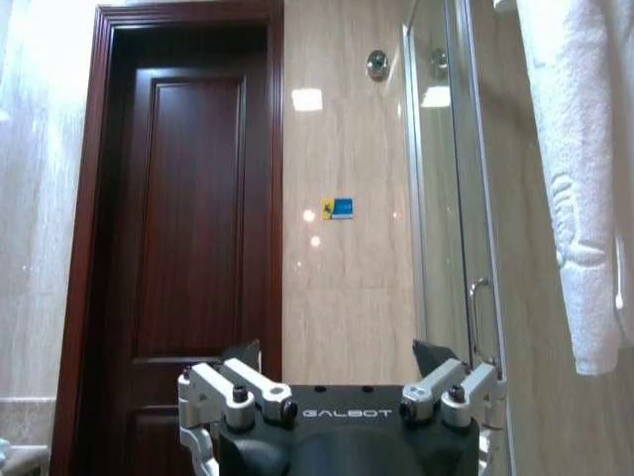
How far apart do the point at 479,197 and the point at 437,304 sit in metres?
0.371

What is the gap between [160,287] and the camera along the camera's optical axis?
1.283 metres

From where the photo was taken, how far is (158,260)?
51.13 inches

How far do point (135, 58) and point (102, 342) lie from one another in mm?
914

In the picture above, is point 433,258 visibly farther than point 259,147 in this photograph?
No

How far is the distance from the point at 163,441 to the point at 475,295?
114.2 centimetres

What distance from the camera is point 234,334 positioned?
1245 mm

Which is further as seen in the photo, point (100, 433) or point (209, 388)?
point (100, 433)

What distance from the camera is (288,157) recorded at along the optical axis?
126.6 centimetres

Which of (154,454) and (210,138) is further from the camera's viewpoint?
(210,138)

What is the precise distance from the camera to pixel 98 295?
122.9cm

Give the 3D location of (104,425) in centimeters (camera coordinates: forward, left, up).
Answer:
(119.7, 82.2, -52.2)

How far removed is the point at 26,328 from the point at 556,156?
1617 mm

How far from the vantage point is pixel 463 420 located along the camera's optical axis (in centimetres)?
12.0

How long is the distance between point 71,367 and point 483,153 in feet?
4.621

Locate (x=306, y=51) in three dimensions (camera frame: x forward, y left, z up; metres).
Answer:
(1.338, 0.070, 0.585)

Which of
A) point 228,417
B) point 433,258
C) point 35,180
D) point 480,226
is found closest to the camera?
point 228,417

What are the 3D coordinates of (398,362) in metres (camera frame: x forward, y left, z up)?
(1.132, -0.263, -0.320)

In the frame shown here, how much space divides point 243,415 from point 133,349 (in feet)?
4.458

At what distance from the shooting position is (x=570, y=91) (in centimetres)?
49.2

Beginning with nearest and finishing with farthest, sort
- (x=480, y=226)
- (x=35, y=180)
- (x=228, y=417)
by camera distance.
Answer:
1. (x=228, y=417)
2. (x=480, y=226)
3. (x=35, y=180)

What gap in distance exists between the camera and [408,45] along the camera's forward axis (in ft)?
4.303

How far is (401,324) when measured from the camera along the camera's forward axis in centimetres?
115.6
